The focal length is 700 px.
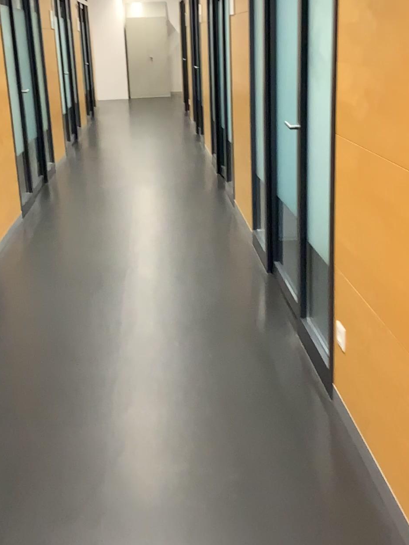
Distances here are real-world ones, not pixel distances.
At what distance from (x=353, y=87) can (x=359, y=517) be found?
4.40 feet

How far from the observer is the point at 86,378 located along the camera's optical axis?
3.12 meters

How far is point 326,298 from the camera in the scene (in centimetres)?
283

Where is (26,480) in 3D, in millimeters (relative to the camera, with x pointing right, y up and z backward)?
(-602, -701, -2422)

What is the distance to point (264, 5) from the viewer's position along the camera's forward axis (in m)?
3.86

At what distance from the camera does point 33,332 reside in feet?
11.9

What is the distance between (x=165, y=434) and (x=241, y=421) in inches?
11.8

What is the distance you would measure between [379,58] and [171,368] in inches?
68.4

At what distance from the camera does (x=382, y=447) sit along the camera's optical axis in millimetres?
2163

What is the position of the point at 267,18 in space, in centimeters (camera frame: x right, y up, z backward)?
(35, 140, -379)

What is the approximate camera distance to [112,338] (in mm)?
3513

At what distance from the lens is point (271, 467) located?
8.10ft

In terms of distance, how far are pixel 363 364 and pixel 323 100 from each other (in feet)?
3.44

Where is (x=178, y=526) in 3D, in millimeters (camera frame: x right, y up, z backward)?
(-80, -769, -2198)

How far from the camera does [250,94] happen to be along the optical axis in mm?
4429

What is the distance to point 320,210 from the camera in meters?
2.83
